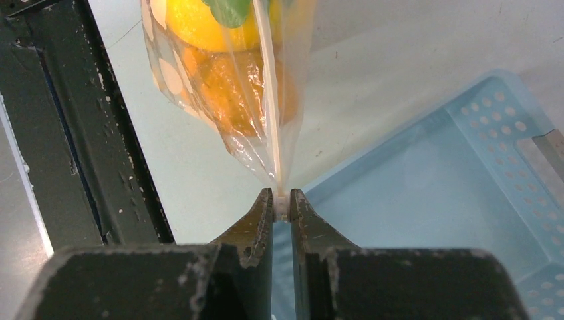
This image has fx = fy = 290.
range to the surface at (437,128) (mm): 303
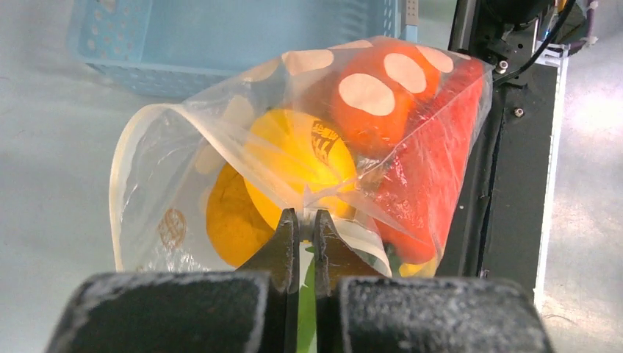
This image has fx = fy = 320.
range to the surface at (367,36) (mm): 364
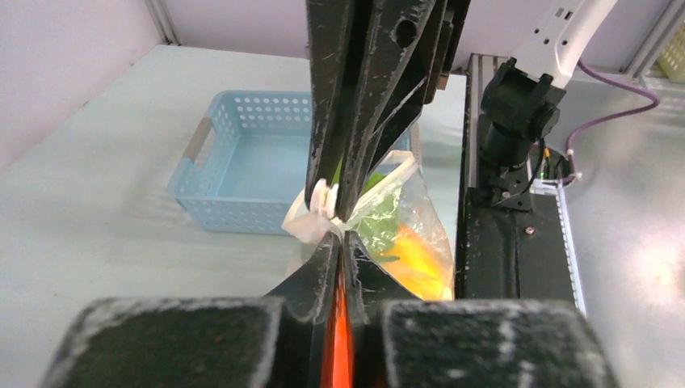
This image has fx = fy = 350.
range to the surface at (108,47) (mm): 709
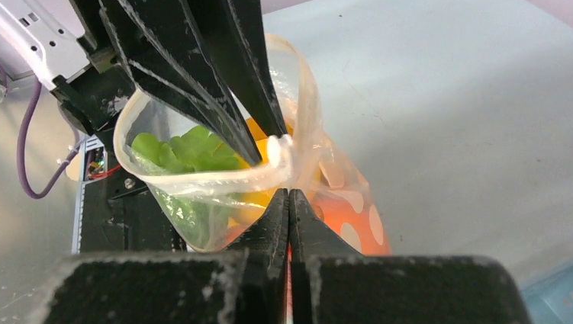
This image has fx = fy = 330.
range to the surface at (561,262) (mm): 337
